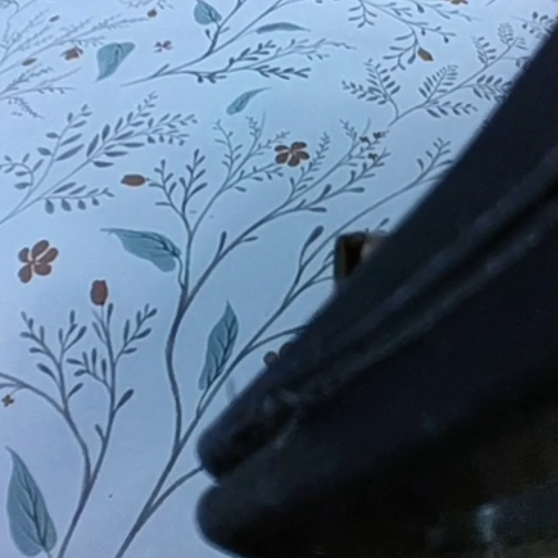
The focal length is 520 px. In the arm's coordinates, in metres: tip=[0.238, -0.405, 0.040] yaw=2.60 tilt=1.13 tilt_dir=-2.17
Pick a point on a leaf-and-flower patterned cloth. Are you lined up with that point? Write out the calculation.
Leaf-and-flower patterned cloth: pixel (178, 74)
Where the gripper would land, going straight down: (332, 513)
Offset right in the image ~ -0.076 m
Offset up in the image ~ 0.181 m
Image right, in the arm's axes = (cos(yaw), sin(yaw)) = (cos(2.60), sin(2.60)) = (-0.857, 0.516)
Image up, in the arm's axes = (-sin(yaw), cos(yaw)) = (-0.516, -0.857)
Move = offset right * image right + offset up * image up = -0.076 * (-0.857, 0.516) + 0.181 * (-0.516, -0.857) = (-0.028, -0.194) m
New position = tip + move = (0.238, -0.405) + (-0.028, -0.194) = (0.210, -0.599) m
Distance to move = sqrt((-0.028)**2 + (-0.194)**2) = 0.196 m
Lined up (within 0.02 m)? 0.196 >= 0.02, so no
